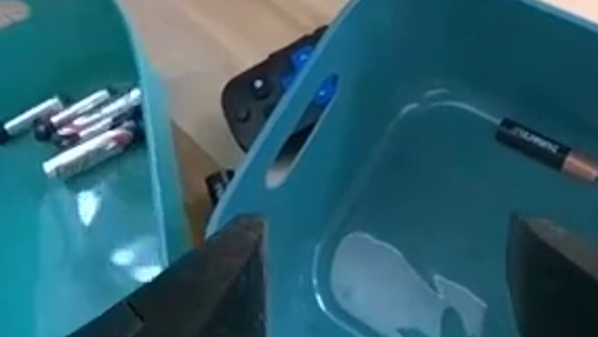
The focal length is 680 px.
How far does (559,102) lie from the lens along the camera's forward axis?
0.26 m

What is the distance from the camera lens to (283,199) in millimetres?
251

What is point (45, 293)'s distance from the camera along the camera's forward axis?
32.3cm

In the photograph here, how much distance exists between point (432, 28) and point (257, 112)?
8.9 cm

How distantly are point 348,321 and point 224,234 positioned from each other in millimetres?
198

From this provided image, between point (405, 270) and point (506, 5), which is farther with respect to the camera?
point (405, 270)

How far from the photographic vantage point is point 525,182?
0.28 metres

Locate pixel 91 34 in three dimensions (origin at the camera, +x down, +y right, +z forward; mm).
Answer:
(-62, -95, 317)

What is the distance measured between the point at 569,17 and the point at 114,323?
185 millimetres

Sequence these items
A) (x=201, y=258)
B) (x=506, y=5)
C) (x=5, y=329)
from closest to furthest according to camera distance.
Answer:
1. (x=201, y=258)
2. (x=506, y=5)
3. (x=5, y=329)

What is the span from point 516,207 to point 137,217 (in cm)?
16.9

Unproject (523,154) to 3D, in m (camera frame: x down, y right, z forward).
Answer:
(-0.006, 0.094, 0.280)

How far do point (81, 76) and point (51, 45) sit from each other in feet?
0.09

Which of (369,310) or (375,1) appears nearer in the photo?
(375,1)

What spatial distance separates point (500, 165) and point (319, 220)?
0.258 ft

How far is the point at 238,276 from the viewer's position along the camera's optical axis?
82 mm

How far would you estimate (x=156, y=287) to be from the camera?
0.08m

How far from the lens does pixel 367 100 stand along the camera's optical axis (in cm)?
27.2

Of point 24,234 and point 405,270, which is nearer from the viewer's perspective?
point 405,270

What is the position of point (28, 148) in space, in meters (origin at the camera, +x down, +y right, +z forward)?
(-0.010, -0.133, 0.345)

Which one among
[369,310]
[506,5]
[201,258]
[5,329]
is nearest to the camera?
[201,258]

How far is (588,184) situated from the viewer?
0.27 m

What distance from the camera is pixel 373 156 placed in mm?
295
